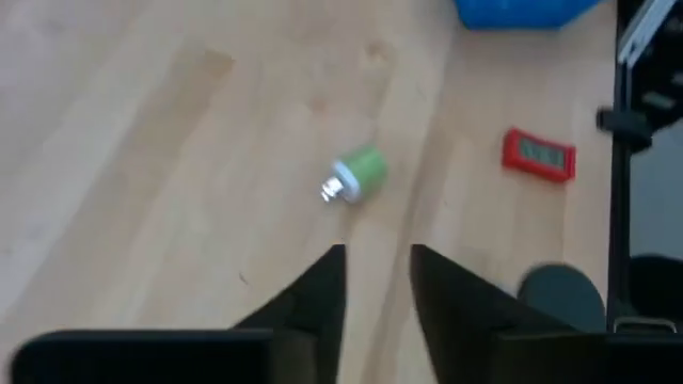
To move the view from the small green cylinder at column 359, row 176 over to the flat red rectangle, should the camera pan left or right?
Right.
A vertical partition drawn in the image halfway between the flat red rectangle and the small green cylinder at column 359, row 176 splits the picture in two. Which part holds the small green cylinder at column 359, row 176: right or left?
Left.
